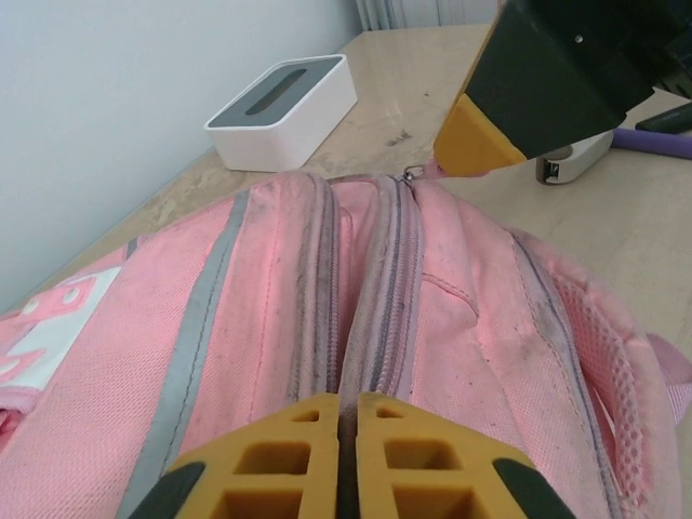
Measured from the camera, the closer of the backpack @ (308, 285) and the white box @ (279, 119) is the backpack.
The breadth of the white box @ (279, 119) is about 20.1 cm.
